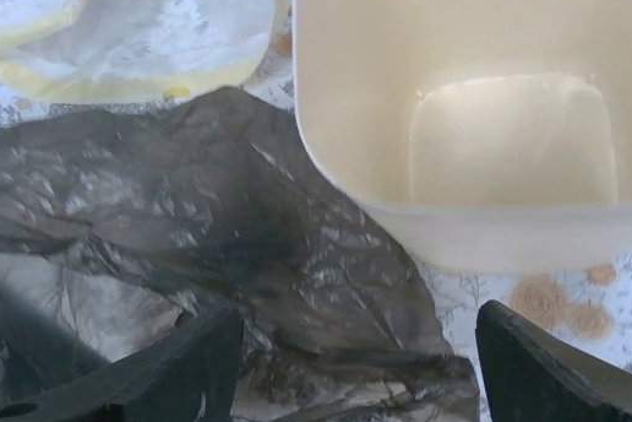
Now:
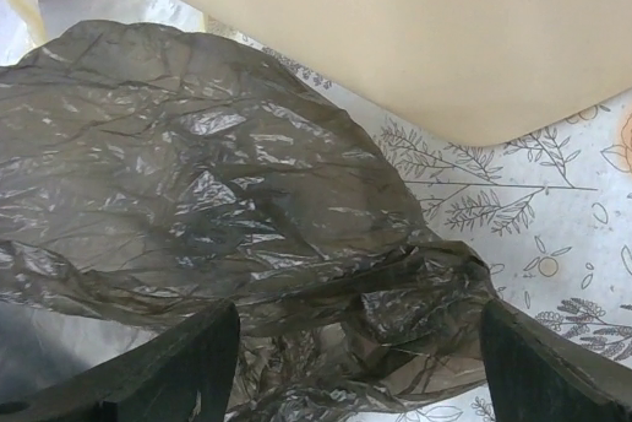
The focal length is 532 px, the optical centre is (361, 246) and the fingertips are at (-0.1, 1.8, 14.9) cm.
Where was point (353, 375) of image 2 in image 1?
[388, 405]
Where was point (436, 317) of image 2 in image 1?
[448, 391]
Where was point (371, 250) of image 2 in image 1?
[424, 349]
